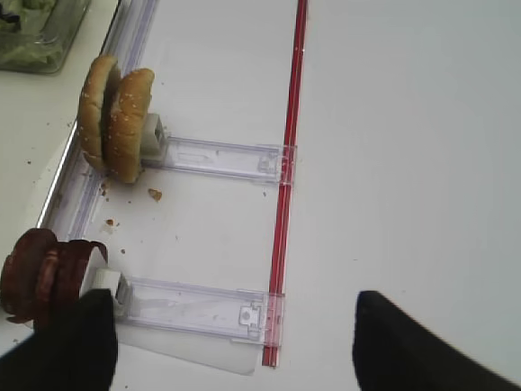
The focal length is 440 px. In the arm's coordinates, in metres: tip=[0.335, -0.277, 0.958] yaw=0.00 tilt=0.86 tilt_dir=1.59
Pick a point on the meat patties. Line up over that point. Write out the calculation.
Meat patties: at (40, 275)
Spot straight below the gripper: (240, 389)
Offset right in the image: about -0.124 m
Offset up in the image: about 0.061 m
Image right, in the arm's axes = (cos(yaw), sin(yaw)) = (cos(0.00), sin(0.00)) = (1.000, 0.000)
Image up, in the arm's axes = (-sin(yaw), cos(yaw)) = (0.000, 1.000)
Move = offset right * image right + offset up * image up = -0.124 * (1.000, 0.000) + 0.061 * (0.000, 1.000) = (-0.124, 0.061) m
Goal = tip + move = (0.335, -0.277) + (-0.124, 0.061) = (0.211, -0.216) m
Distance to move = sqrt((-0.124)^2 + 0.061^2) = 0.138 m
Lined up before the move (within 0.02 m)? 0.138 >= 0.02, so no
